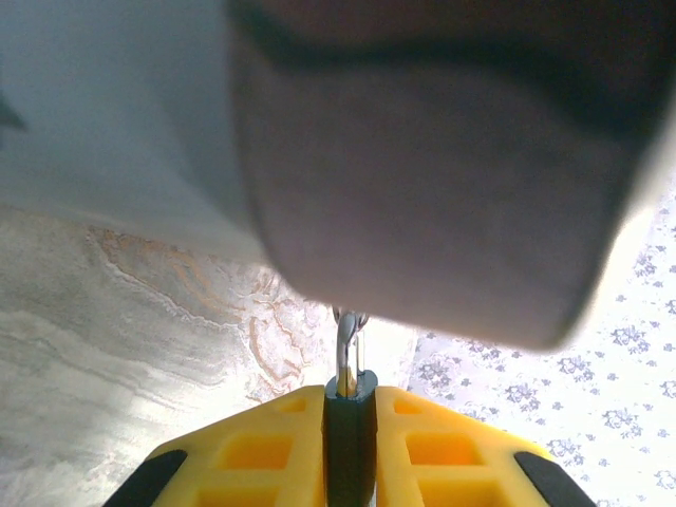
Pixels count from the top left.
camera-to-point 20,345 distance: 7.3 cm
sensor-to-padlock at pixel 349,449 distance: 7.7 cm
closer to viewer point 368,476 vs point 532,417: Point 368,476
point 44,410 distance to camera: 8.0 cm
Euclidean the padlock at pixel 349,449–point 368,476: 0.8 cm
point 73,378-point 189,463 closer to camera: Point 189,463
